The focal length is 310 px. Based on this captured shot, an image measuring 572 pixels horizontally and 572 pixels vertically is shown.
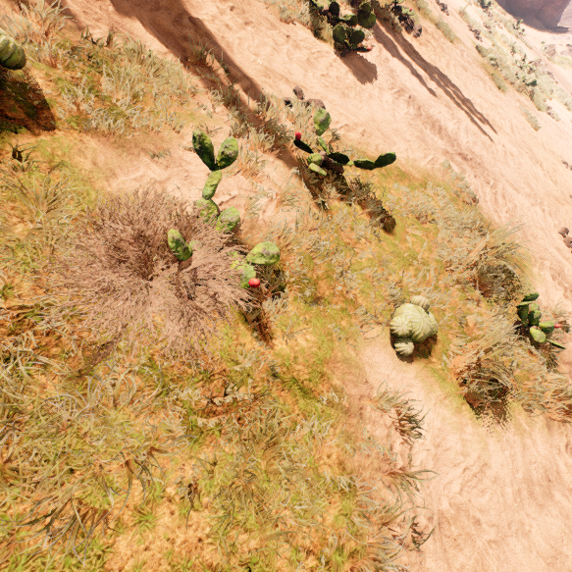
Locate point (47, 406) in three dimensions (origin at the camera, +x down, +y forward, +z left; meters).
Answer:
(0.45, 1.16, 0.88)

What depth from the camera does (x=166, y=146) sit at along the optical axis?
210cm

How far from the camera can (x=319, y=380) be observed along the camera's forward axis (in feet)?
5.94

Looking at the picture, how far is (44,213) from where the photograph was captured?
135cm

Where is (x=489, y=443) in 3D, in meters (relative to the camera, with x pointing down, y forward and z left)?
(1.12, 2.21, -1.44)

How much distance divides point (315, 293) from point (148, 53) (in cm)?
209

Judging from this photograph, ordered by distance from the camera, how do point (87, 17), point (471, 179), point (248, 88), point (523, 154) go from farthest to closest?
point (523, 154) → point (471, 179) → point (248, 88) → point (87, 17)

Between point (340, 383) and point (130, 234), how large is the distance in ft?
4.60

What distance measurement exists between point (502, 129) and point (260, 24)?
18.6 feet

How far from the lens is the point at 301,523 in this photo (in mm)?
1414

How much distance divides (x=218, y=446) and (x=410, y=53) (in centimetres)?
739

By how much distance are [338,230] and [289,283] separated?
0.77 m

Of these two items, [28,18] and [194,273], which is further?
[28,18]

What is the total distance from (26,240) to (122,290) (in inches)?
17.6

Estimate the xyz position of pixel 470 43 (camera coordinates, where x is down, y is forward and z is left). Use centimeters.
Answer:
(-734, 962, -559)

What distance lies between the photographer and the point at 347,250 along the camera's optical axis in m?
2.49

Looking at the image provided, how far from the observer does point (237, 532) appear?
1.24m

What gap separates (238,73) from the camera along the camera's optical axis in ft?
9.57

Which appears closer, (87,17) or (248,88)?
(87,17)

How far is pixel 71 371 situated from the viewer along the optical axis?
1.16 meters

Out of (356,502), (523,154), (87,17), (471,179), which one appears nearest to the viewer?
(356,502)

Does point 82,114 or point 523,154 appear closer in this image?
point 82,114

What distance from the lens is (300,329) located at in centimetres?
194
